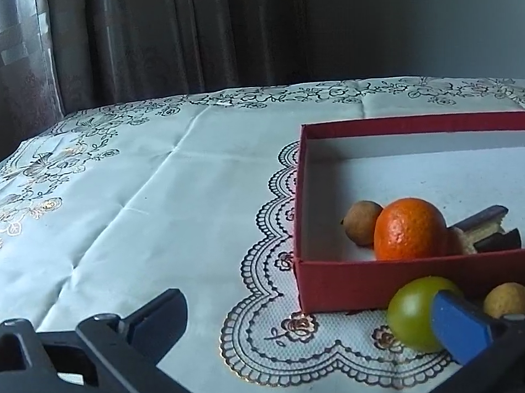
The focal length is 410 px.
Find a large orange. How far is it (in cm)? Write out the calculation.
Location: (409, 229)
Opposite edges: (374, 231), (445, 224)
Size in pixels = sqrt((445 - 374)**2 + (231 - 224)**2) = 71 px
Real size ~ 3.6 cm
Depth = focal length * real size / size in pixels = 410 * 3.6 / 71 = 20.8 cm
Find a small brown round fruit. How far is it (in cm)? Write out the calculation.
Location: (360, 219)
Opposite edges: (354, 242), (366, 200)
Size in pixels = sqrt((366 - 354)**2 + (242 - 200)**2) = 44 px
Real size ~ 2.6 cm
Depth = focal length * real size / size in pixels = 410 * 2.6 / 44 = 24.2 cm
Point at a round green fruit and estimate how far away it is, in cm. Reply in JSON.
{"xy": [409, 322], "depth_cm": 16.5}
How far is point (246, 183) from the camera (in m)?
0.335
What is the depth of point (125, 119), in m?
0.530
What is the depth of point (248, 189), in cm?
32.7
